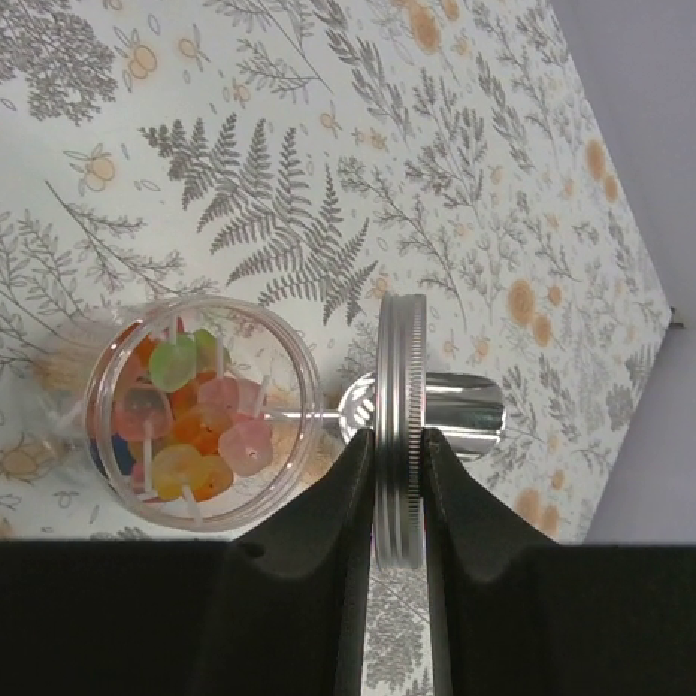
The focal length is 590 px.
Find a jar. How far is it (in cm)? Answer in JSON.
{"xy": [159, 395], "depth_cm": 23.0}
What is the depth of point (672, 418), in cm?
68.5
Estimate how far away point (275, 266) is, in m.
0.33
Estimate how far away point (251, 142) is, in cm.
31.8
